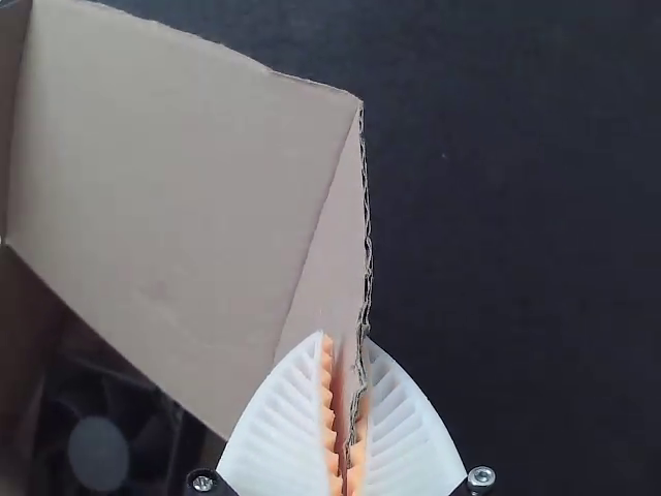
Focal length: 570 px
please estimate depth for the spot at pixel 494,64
349 millimeters
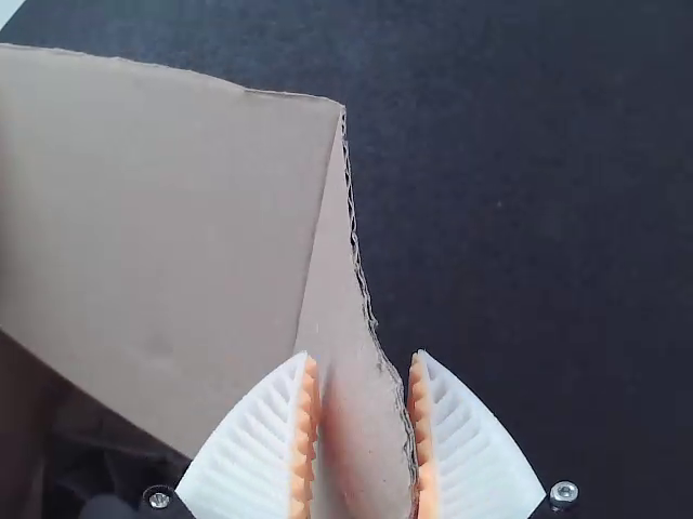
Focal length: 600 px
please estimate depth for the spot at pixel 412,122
363 millimeters
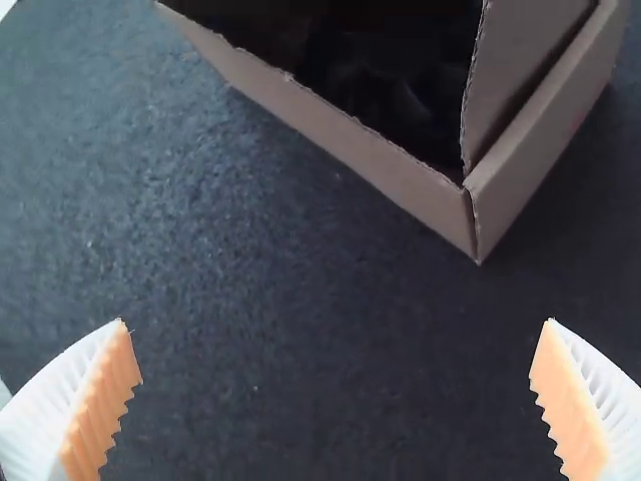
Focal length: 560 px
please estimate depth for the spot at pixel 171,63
332 millimeters
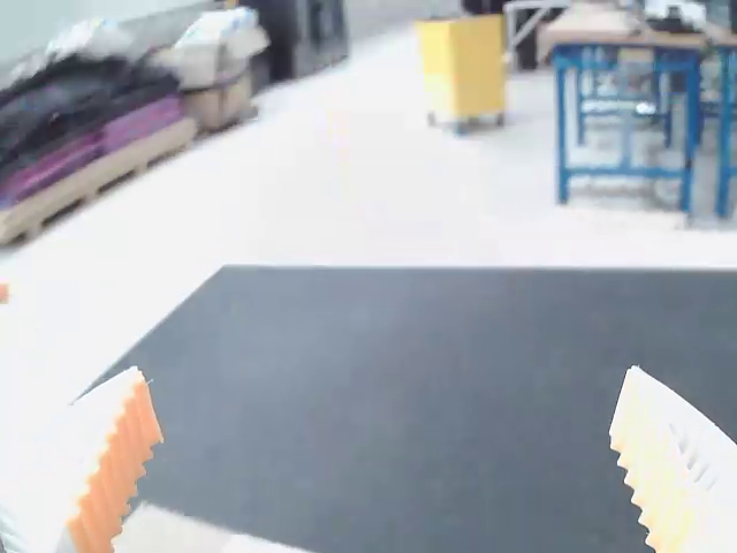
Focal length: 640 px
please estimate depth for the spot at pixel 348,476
612 millimeters
